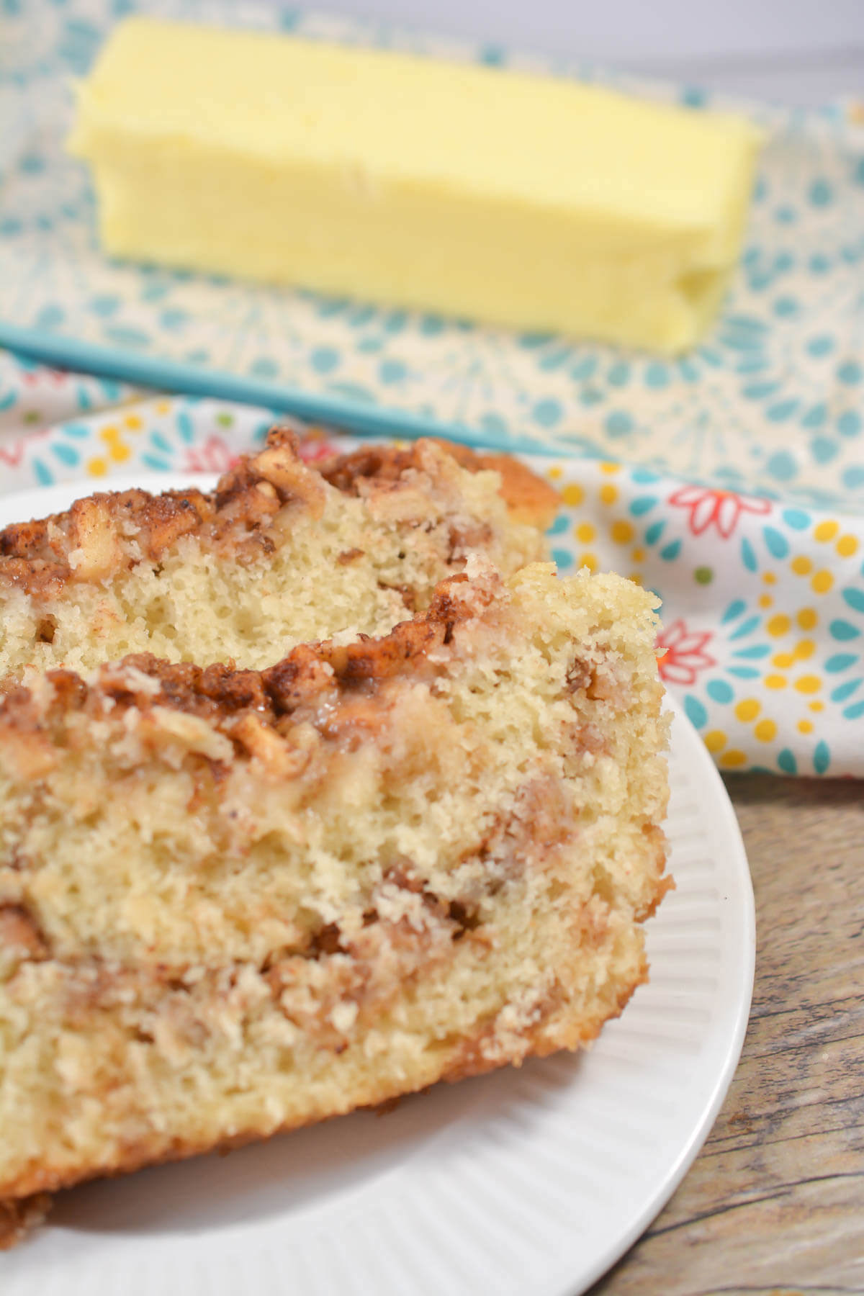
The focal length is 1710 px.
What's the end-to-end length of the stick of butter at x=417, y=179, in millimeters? 116 millimeters
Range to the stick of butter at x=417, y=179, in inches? 11.3 inches
